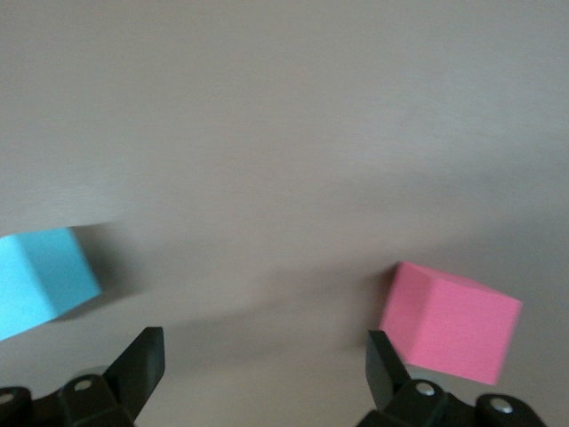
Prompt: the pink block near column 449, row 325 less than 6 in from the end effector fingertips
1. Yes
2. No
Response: 1.

